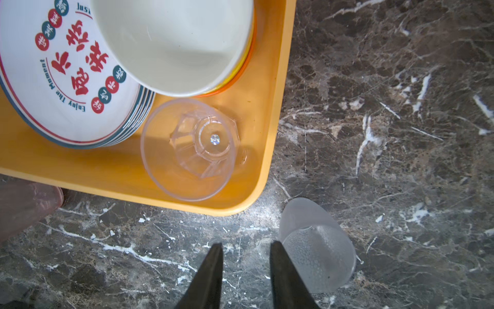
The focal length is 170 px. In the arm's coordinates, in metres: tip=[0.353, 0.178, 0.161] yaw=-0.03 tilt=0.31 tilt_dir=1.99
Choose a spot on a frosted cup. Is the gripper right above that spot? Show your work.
Frosted cup: pixel (320, 254)
Where the gripper would land: (256, 193)
Gap right in the image ≈ 0.065 m
Gap up in the image ≈ -0.056 m
Image right, in the arm's axes = (cos(yaw), sin(yaw)) = (cos(-0.03), sin(-0.03)) = (1.000, -0.030)
Image up, in the arm's axes = (-sin(yaw), cos(yaw)) = (0.030, 1.000)
Move = gap right × image right + gap up × image up = 0.065 × (1.000, -0.030) + (-0.056) × (0.030, 1.000) = (0.063, -0.058) m
New position = tip + move = (0.353, 0.178) + (0.063, -0.058) = (0.416, 0.120) m
Length of the move = √(0.063² + (-0.058)²) = 0.086 m
Lined up (within 0.02 m)? 0.086 ≥ 0.02, so no
